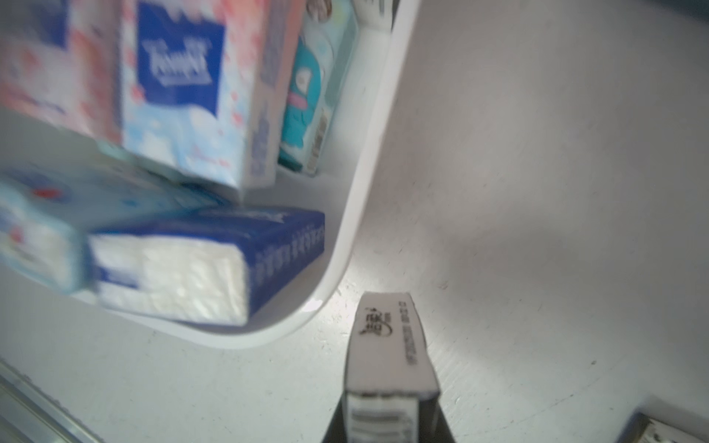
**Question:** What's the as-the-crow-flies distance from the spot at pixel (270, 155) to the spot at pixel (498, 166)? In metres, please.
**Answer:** 0.110 m

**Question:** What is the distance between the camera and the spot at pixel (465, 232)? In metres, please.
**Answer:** 0.135 m

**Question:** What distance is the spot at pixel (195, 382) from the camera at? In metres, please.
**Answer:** 0.167 m

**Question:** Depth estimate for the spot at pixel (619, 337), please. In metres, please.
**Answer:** 0.132 m

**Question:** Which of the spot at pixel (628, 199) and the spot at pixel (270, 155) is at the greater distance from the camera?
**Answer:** the spot at pixel (628, 199)

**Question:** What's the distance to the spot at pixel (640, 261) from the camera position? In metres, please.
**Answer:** 0.126 m

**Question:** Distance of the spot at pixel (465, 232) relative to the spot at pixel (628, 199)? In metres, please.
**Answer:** 0.079 m

